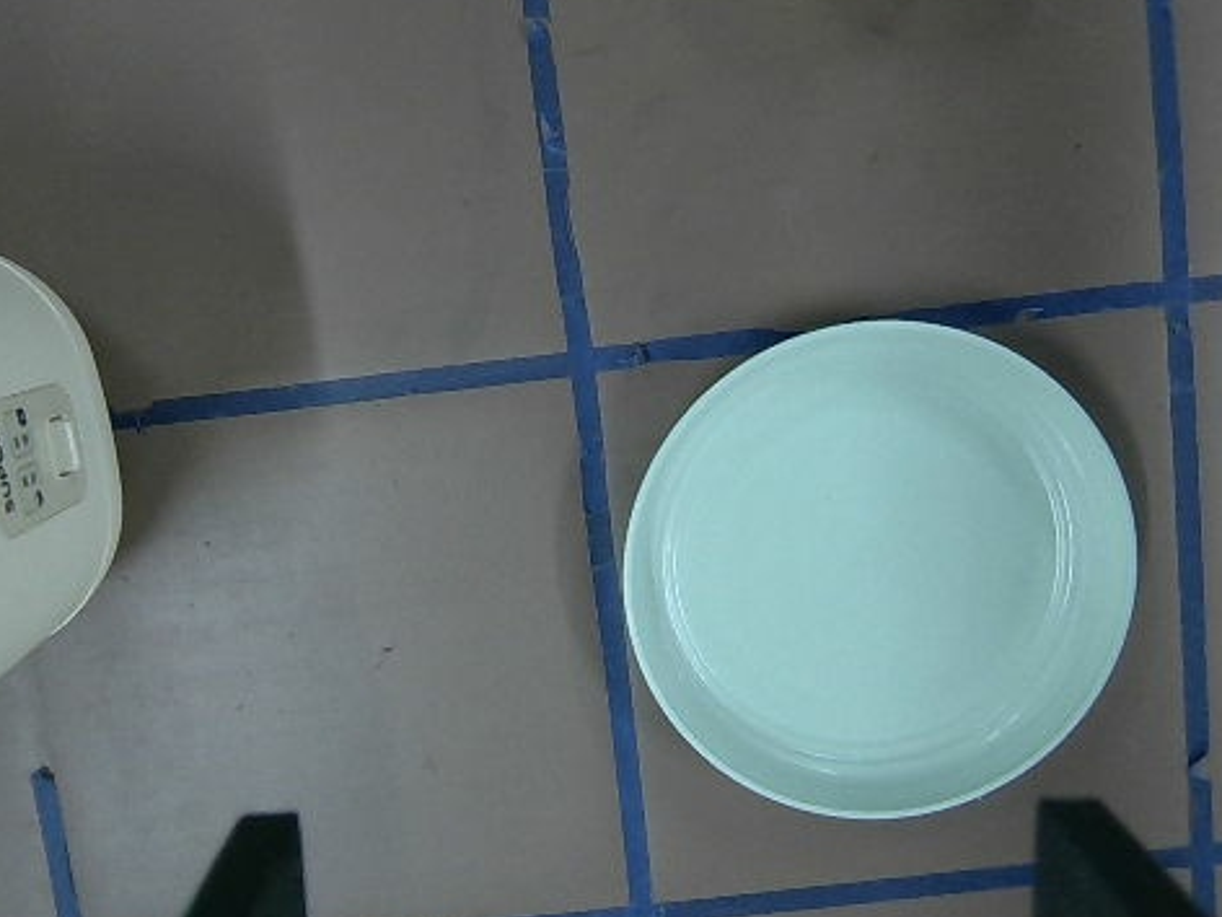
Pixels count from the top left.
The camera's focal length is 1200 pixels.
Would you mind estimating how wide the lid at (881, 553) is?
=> 8.0 in
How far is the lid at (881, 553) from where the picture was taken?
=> 19.3 in
